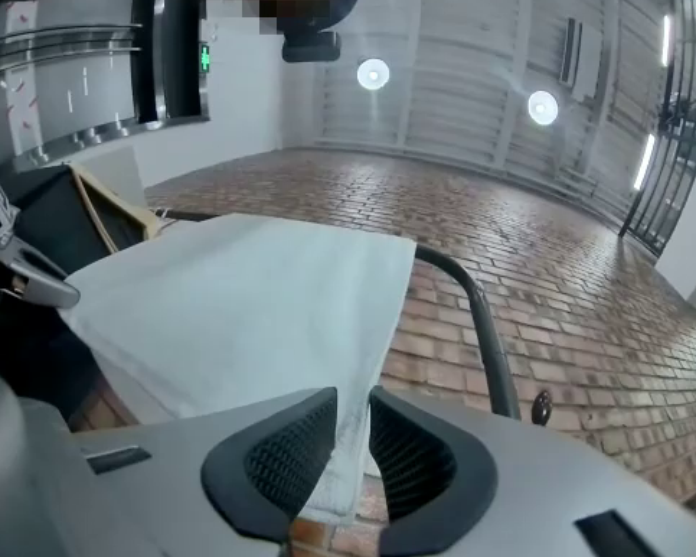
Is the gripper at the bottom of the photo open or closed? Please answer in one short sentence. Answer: The gripper is slightly open.
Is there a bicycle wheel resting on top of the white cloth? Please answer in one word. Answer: No
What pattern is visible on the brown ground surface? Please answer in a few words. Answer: A brick pattern
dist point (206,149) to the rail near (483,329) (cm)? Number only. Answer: 310
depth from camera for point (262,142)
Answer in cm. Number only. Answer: 301
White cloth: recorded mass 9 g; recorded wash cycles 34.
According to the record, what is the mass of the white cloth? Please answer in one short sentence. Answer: The recorded mass of the white cloth is 9 g.
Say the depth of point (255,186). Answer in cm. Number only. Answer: 138
